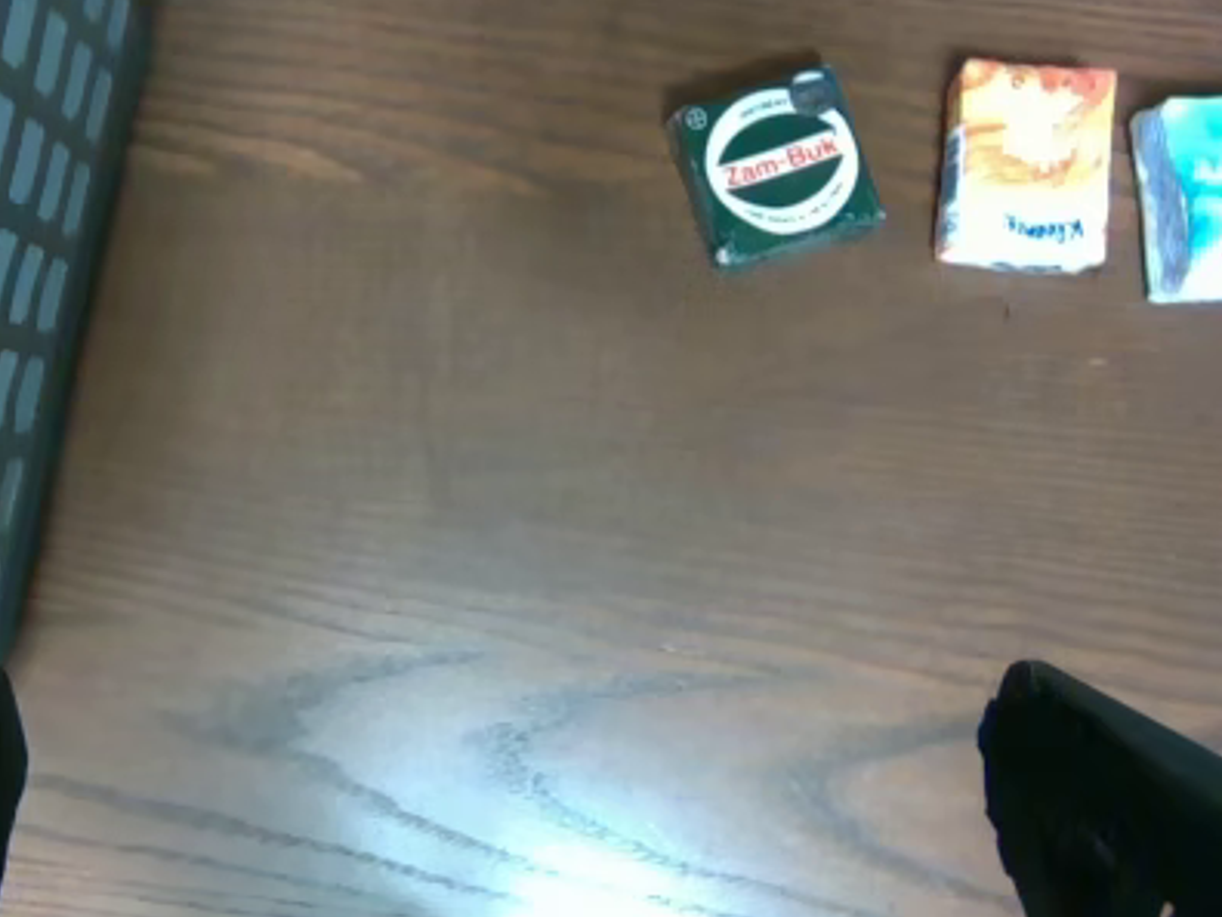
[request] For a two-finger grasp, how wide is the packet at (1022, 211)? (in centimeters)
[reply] 5.6 centimeters.
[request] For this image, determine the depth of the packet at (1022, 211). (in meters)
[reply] 0.362 meters.
